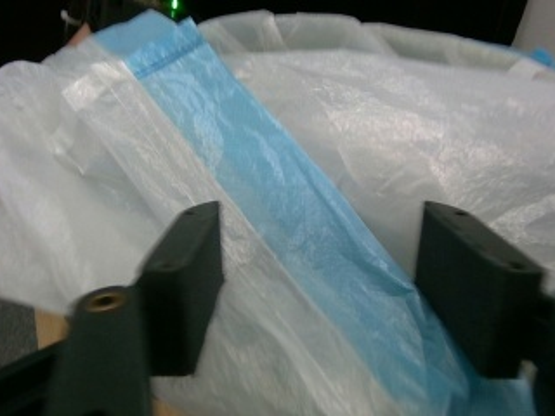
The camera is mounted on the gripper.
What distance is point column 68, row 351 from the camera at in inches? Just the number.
2.2
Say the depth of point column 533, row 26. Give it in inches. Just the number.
60.7
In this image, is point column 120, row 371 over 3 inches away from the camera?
No.
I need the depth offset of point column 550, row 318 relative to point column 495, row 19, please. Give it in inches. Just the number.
-52.9
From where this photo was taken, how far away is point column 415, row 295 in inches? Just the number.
3.8
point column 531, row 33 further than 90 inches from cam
No.
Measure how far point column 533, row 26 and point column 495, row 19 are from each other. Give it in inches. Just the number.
11.0
